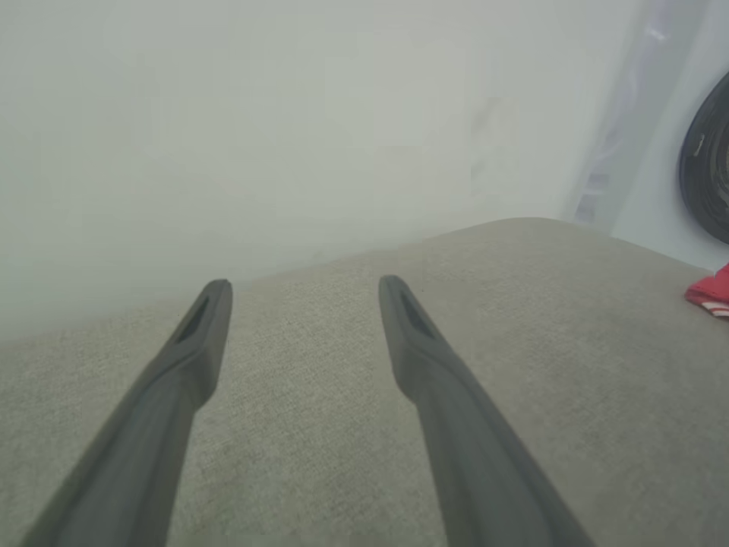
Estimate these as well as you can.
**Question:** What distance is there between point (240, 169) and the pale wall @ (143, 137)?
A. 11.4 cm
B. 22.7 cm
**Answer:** A.

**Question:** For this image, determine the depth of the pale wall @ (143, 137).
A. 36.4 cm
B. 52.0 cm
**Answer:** A.

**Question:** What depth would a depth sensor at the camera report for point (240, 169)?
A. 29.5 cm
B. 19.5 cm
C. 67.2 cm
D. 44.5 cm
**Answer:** D.

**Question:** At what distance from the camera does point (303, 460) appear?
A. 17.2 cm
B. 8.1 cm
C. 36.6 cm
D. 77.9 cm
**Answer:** A.

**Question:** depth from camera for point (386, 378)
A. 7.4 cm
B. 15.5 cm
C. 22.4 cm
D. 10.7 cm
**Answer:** C.

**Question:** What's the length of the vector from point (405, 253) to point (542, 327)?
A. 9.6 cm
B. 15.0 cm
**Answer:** B.

